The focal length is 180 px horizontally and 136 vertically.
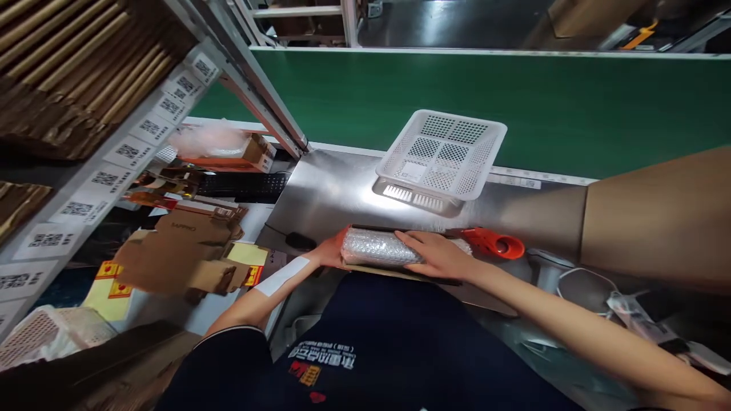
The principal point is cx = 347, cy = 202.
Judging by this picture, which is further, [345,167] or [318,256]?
[345,167]

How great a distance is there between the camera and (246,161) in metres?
0.701

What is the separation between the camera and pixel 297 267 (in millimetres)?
419

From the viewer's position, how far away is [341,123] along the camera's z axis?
1.542m

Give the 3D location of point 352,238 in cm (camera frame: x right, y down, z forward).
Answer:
(1.0, 10.4, 39.3)

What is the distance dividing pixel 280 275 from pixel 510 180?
2.680 ft

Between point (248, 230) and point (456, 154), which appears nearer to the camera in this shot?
point (456, 154)

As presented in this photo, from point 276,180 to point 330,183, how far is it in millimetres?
240

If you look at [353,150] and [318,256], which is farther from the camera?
[353,150]

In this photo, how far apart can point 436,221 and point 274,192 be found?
0.649 meters

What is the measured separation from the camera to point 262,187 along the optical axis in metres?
0.788

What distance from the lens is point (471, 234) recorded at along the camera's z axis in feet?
1.783

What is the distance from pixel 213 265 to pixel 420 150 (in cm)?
90.2

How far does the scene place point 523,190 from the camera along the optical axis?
62.4 cm

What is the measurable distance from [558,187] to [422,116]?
1.874 feet

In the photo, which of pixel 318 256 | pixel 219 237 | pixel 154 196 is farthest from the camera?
pixel 154 196

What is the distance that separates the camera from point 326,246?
1.524 ft

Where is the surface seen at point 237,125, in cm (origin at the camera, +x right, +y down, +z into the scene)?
(-38.2, -35.3, 62.3)

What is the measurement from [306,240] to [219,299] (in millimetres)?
454

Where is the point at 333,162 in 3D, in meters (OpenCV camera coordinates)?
(-0.063, -0.221, 0.762)

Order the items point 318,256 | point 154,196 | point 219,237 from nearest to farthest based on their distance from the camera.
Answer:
point 318,256 < point 219,237 < point 154,196

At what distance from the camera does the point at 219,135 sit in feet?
2.101

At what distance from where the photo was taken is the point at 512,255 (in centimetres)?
51.4
